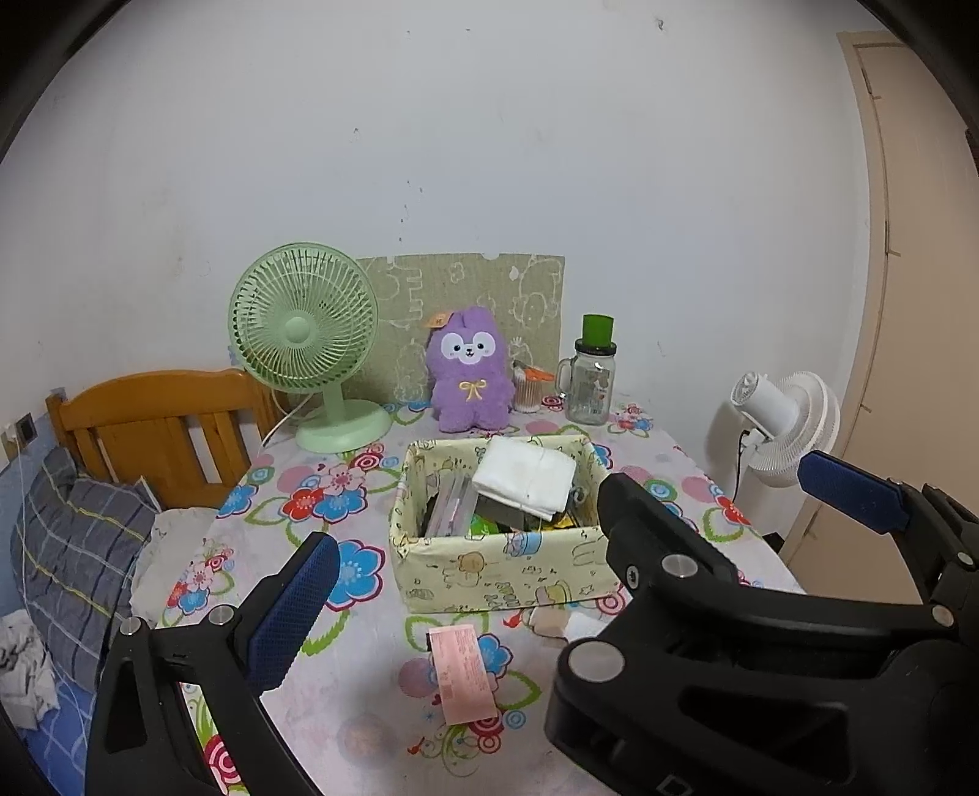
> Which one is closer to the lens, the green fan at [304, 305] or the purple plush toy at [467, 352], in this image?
green fan
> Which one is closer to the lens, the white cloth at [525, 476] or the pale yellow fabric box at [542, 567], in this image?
pale yellow fabric box
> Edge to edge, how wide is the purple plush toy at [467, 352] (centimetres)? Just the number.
12.4
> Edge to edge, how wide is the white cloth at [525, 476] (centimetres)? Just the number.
8.7
